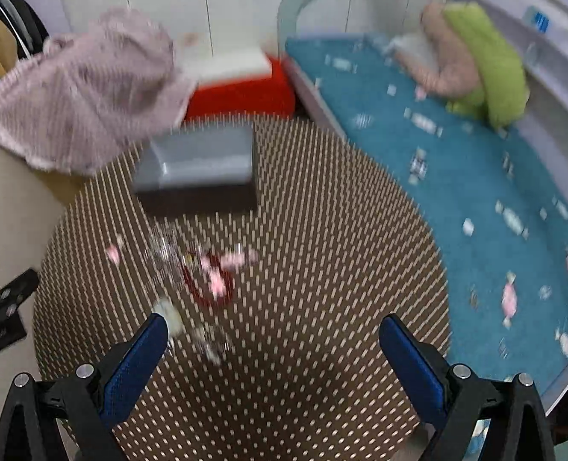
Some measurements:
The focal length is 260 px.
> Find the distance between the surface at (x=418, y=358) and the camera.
Approx. 7.8 cm.
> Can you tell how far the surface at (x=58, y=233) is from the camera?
Approx. 30.4 cm.
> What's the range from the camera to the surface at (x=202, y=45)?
Approx. 115.6 cm.
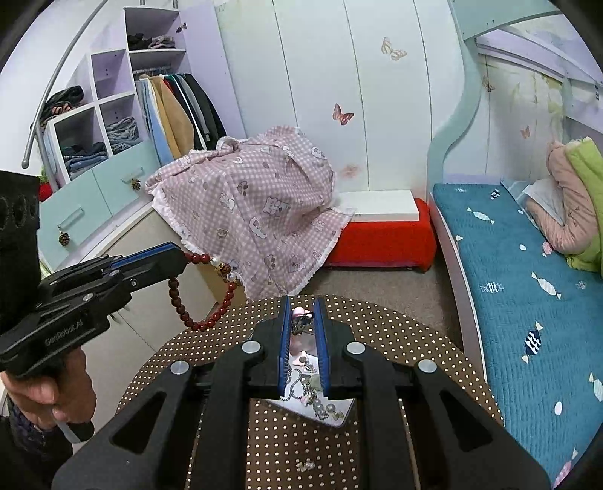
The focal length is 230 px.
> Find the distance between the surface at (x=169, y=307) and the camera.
Approx. 96.7 cm.
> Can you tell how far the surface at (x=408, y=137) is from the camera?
Approx. 113.1 cm.
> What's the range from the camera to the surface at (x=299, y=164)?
Approx. 106.3 cm.
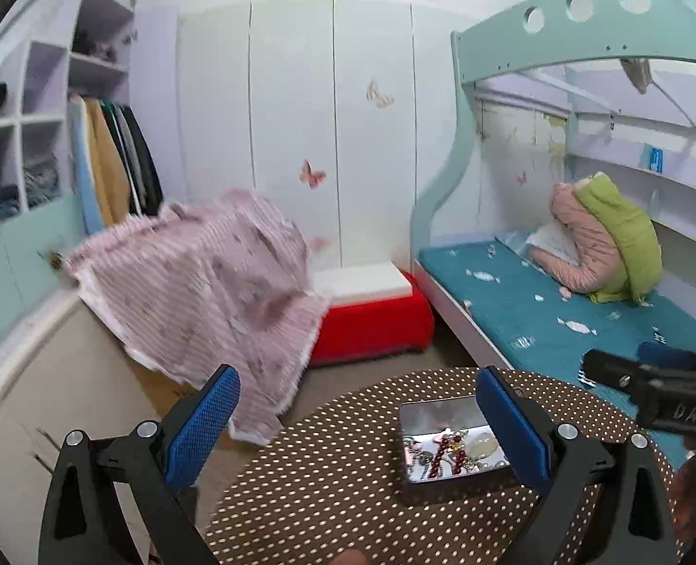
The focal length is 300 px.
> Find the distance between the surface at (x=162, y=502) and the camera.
Approx. 4.2 cm.
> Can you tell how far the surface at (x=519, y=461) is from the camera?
Approx. 6.7 cm.
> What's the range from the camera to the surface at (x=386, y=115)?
Approx. 125.5 cm.
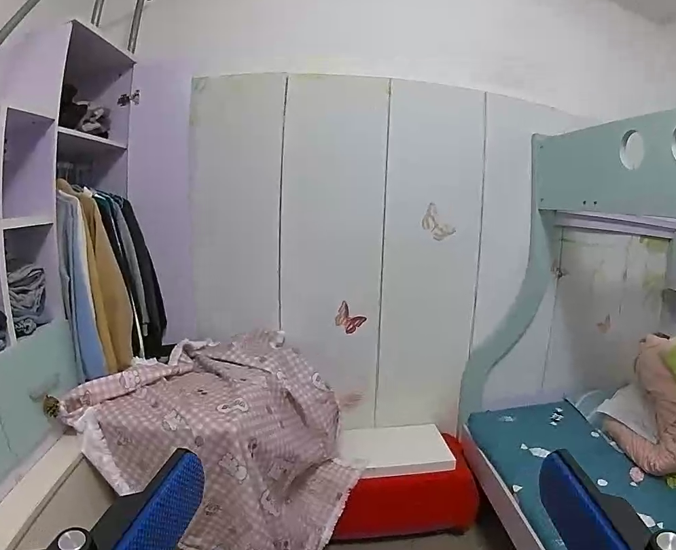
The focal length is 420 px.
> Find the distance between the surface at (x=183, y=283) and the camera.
Approx. 152.4 cm.
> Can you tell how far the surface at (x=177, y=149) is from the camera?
Approx. 145.2 cm.
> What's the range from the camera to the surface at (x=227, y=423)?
Approx. 90.6 cm.
